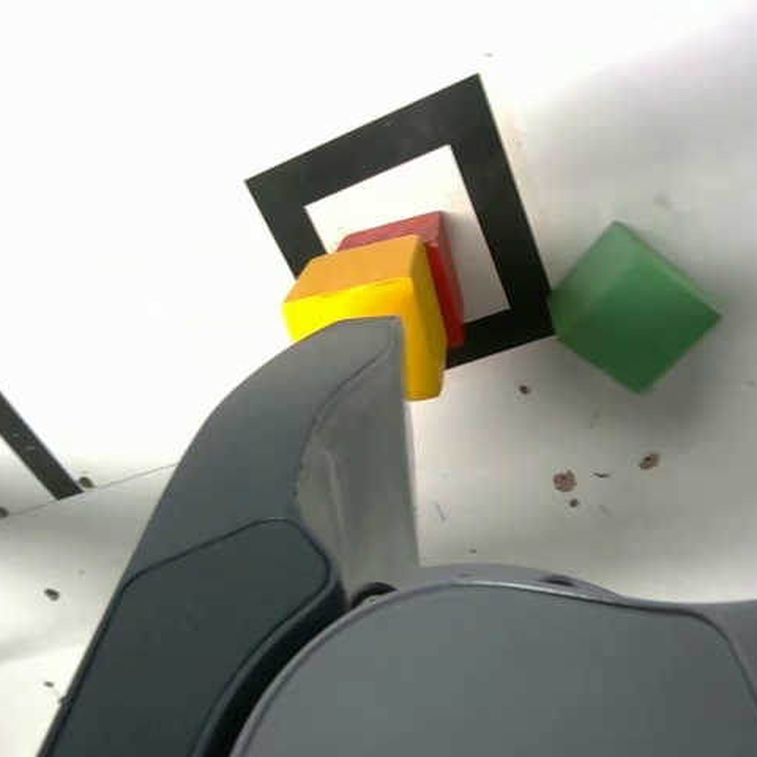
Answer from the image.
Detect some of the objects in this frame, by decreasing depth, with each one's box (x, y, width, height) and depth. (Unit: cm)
red cube: [337, 211, 128, 136]; 22.3 cm
green cube: [549, 222, 172, 171]; 21.0 cm
yellow cube: [284, 235, 162, 166]; 17.4 cm

